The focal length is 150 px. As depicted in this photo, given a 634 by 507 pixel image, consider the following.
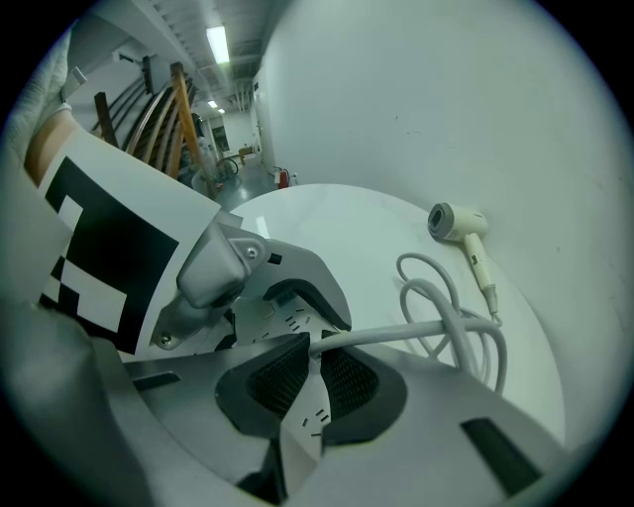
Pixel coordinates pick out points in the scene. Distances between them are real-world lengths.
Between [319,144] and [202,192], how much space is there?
1613 millimetres

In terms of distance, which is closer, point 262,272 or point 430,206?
point 262,272

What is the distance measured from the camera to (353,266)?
219mm

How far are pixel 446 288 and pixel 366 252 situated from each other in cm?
14.3

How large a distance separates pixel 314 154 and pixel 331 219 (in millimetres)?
830

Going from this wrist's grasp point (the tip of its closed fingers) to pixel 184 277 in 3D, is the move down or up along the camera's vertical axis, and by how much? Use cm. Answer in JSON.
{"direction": "up", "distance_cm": 4.5}

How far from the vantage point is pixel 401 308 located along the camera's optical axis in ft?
0.557

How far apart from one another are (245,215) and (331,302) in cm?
31.6

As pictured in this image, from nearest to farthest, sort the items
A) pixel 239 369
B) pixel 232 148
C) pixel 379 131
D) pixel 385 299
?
1. pixel 239 369
2. pixel 385 299
3. pixel 379 131
4. pixel 232 148

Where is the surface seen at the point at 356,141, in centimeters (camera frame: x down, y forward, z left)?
(-46.7, 50.8, -15.9)

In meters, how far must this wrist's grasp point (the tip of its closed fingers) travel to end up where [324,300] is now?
0.023

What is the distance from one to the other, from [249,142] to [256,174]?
1.688 m

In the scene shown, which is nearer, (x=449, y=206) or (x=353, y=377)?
(x=353, y=377)

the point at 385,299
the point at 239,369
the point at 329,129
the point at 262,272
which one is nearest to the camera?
the point at 239,369

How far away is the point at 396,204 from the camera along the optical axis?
0.351 meters

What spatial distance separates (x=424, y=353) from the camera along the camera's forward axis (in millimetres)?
130

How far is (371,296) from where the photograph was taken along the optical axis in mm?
185

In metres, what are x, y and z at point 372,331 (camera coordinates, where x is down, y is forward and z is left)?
(0.040, 0.071, -0.029)

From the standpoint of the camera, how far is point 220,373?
0.158ft

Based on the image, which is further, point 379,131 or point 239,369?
point 379,131

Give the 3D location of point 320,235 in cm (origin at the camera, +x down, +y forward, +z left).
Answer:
(-3.8, 27.2, -0.6)

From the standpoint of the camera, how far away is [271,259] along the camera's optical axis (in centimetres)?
8.8

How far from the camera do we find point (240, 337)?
0.448 ft

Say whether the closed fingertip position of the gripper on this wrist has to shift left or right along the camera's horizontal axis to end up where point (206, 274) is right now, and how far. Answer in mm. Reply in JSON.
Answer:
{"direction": "left", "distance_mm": 35}

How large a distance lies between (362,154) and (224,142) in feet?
15.029

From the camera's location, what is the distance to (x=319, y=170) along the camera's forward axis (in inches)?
35.17

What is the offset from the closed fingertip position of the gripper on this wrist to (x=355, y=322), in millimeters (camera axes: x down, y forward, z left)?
(25, 56, -51)
